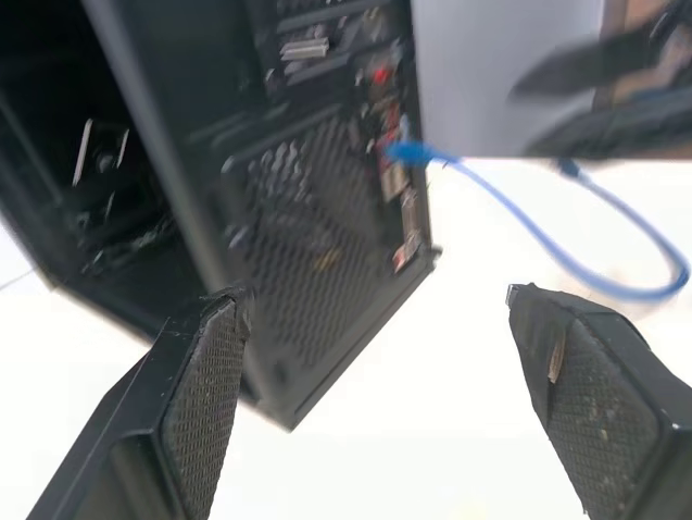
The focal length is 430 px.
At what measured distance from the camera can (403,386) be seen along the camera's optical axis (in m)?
0.272

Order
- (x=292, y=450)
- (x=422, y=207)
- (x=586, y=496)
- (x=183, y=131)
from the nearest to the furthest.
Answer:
1. (x=586, y=496)
2. (x=183, y=131)
3. (x=292, y=450)
4. (x=422, y=207)

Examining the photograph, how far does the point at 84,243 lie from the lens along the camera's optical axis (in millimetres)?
435

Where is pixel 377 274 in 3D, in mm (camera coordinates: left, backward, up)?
(-22, -298, -10)

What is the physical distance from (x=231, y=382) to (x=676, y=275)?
1.069 ft

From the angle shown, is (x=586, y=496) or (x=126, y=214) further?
(x=126, y=214)

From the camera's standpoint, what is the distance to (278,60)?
19.2 cm

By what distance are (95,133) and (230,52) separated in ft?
1.032

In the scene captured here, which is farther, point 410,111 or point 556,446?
point 410,111

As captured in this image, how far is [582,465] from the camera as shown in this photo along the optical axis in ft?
0.232

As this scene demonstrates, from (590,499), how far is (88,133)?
18.72 inches

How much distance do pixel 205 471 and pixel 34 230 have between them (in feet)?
1.430

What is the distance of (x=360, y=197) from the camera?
10.36 inches

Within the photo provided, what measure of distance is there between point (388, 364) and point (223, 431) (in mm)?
218

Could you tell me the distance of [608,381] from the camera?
6.4cm

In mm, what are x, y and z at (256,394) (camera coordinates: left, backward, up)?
(49, -234, -74)

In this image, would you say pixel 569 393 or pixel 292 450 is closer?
pixel 569 393

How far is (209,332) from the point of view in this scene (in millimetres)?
75

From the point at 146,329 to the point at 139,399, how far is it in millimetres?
322

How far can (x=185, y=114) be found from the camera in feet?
0.537

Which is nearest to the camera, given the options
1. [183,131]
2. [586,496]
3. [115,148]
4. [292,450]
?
[586,496]

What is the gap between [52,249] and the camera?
418mm

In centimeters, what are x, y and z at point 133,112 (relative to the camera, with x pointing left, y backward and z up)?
(7.8, -15.6, 5.4)
